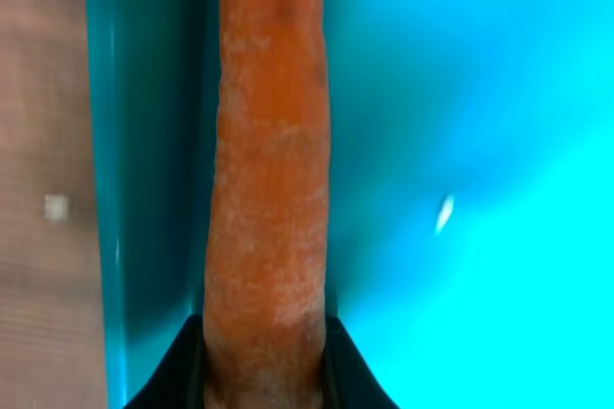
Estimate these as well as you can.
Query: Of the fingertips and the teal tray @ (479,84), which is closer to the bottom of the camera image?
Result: the fingertips
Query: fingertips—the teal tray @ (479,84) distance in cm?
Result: 7.5 cm
